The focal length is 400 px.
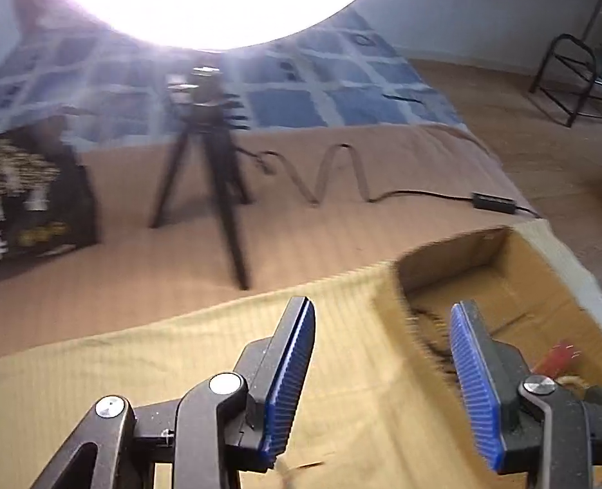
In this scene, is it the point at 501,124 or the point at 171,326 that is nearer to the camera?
the point at 171,326

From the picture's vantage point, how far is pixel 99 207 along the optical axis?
432mm

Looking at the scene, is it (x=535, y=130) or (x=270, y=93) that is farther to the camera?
(x=535, y=130)

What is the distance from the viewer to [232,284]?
1.274ft

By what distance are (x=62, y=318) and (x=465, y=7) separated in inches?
75.69

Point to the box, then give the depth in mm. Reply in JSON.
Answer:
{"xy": [514, 279], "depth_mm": 390}

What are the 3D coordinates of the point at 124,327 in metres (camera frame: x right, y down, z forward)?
(-0.166, 0.078, 0.338)

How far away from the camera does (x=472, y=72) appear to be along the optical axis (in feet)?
5.552

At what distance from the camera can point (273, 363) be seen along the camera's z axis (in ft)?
0.297

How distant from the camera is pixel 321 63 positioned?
0.773 metres

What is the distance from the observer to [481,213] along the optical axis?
1.610ft

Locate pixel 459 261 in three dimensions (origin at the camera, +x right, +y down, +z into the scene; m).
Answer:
(0.163, 0.019, 0.388)

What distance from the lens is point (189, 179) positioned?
0.478m

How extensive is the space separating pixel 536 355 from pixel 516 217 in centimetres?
22.1

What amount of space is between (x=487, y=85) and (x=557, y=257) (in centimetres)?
150.5

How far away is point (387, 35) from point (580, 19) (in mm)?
1213

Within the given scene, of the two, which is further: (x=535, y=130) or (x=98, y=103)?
(x=535, y=130)

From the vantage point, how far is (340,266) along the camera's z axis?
0.414m
